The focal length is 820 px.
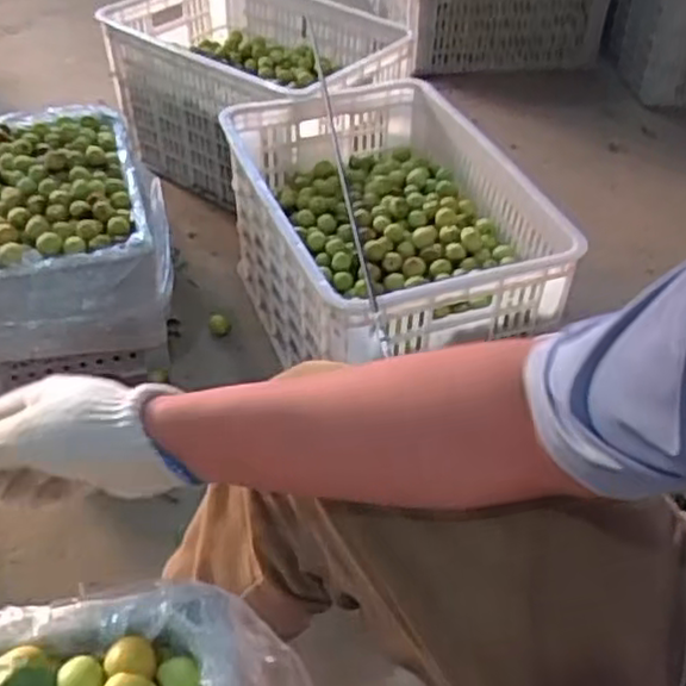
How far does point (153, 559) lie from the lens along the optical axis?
3.427 feet

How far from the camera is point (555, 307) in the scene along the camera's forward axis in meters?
1.126

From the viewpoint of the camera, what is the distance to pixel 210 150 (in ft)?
5.257

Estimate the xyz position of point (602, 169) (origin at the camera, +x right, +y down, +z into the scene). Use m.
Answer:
(0.598, -0.400, 1.889)

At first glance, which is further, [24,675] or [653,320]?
[24,675]

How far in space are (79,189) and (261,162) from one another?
13.19 inches

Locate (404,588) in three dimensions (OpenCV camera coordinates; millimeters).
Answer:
(38, 152, 514)

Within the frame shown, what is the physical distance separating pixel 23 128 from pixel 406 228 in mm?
671

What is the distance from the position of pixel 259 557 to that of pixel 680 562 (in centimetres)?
28.5

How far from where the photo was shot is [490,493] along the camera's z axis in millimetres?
487

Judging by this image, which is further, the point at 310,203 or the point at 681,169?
the point at 681,169

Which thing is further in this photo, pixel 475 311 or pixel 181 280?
pixel 181 280

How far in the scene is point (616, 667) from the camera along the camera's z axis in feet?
1.621

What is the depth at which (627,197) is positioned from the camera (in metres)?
1.785

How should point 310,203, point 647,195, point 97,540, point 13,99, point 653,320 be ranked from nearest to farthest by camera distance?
point 653,320 → point 97,540 → point 310,203 → point 647,195 → point 13,99

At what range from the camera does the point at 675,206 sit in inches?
66.82

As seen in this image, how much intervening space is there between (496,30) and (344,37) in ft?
2.039

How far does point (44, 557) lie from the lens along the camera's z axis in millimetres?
1037

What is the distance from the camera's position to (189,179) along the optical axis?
5.501 ft

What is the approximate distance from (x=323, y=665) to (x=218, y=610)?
499mm

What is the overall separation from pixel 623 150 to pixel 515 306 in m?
1.078

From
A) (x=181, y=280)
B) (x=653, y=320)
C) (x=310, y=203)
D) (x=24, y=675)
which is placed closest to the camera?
(x=653, y=320)

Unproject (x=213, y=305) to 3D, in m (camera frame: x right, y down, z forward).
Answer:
(-0.225, -0.066, 1.440)
